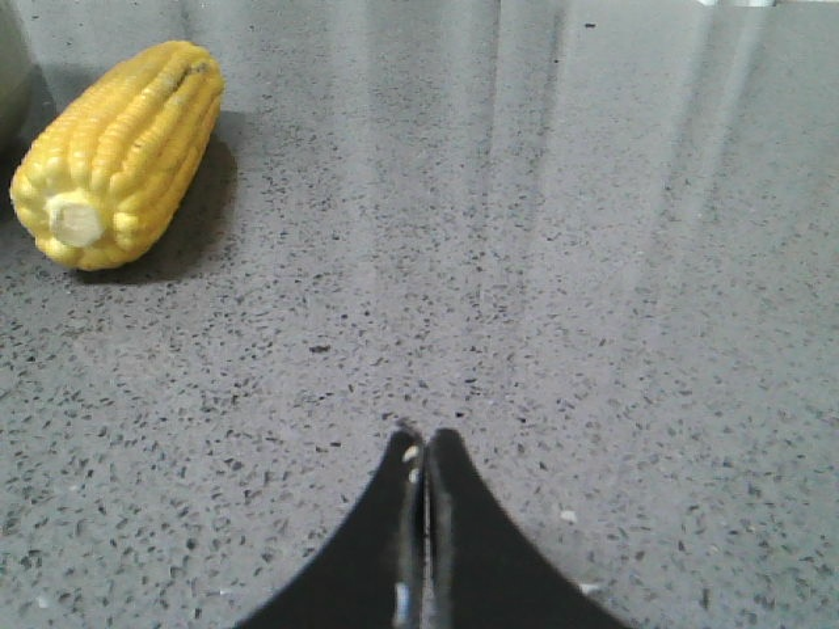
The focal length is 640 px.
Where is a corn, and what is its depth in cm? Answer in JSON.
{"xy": [119, 150], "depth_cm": 20.6}
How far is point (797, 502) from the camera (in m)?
0.159
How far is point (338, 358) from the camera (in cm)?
19.6
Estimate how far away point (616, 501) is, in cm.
15.8
